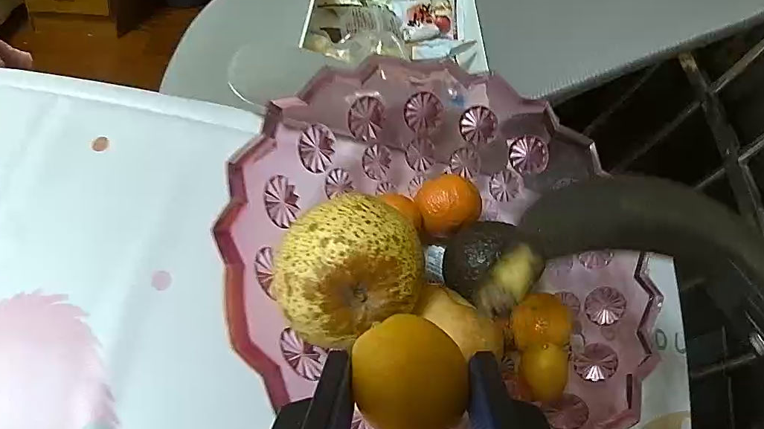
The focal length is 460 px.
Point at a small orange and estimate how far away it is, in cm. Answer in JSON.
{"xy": [449, 201], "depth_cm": 28.2}
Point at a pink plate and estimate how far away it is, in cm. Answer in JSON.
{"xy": [383, 127], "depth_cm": 29.8}
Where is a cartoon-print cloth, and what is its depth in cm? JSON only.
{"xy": [48, 338], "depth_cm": 20.6}
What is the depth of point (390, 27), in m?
0.61
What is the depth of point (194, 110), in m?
0.30
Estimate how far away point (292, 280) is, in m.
0.19
